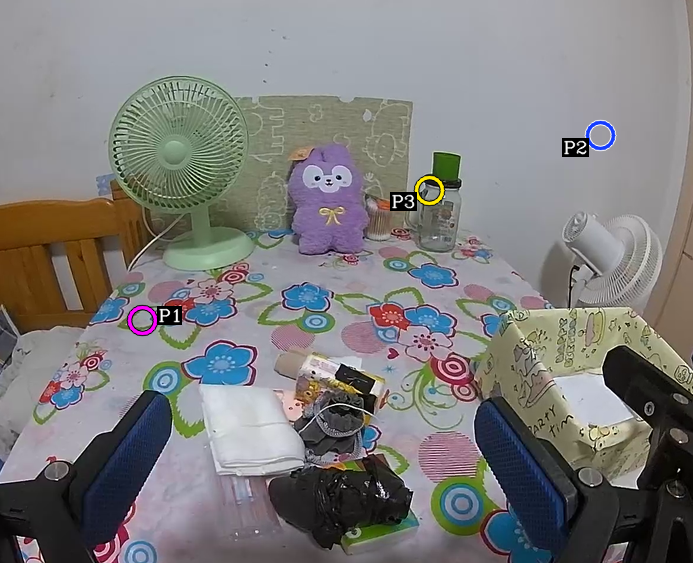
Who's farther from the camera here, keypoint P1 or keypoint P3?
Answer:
keypoint P3
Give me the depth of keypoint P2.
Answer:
770 mm
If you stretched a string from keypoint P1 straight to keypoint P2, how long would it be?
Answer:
1134 mm
